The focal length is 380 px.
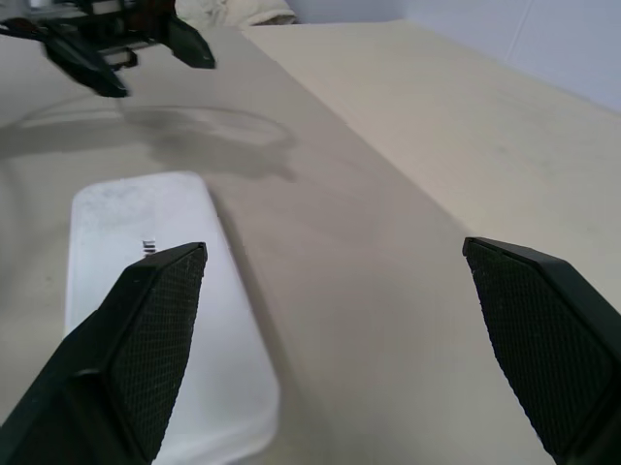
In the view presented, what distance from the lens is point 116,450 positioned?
6.0 cm

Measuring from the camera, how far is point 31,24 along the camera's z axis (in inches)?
9.73

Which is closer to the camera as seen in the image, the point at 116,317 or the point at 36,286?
the point at 116,317

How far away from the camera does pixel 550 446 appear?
6.7 centimetres

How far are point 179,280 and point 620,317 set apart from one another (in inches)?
3.23

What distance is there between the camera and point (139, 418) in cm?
6.3

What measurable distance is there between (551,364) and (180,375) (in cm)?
7.2

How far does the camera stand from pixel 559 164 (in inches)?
16.65

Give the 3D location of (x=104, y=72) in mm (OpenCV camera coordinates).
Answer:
(-128, -102, 241)

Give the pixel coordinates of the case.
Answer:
(218, 349)

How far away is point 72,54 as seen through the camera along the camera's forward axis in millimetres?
242

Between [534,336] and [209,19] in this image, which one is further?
[209,19]

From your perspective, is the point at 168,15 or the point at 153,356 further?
the point at 168,15

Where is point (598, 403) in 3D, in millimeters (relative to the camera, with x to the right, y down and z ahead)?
(45, 27, 59)

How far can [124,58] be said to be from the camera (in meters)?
0.30

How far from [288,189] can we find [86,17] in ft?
0.63

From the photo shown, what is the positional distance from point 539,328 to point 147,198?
244 millimetres

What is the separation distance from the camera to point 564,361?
0.07 m
